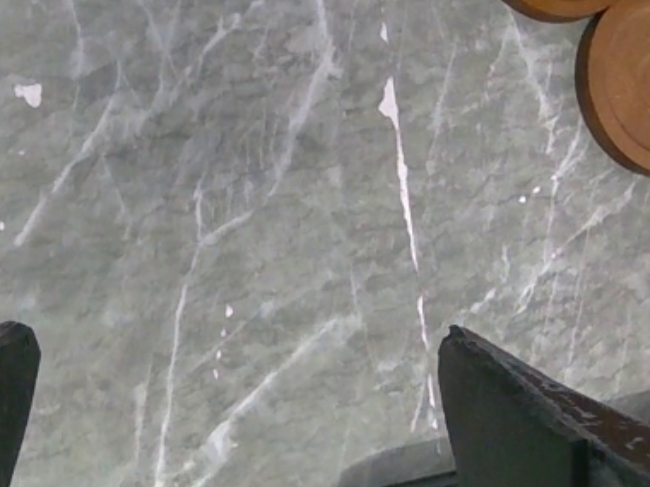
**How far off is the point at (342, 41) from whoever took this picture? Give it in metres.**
0.382 m

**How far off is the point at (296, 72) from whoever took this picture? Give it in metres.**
0.372 m

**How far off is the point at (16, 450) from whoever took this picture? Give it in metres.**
0.131 m

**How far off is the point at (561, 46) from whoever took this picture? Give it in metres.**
0.428 m

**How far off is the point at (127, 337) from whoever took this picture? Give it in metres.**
0.335 m

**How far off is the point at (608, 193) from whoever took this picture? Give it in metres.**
0.433 m

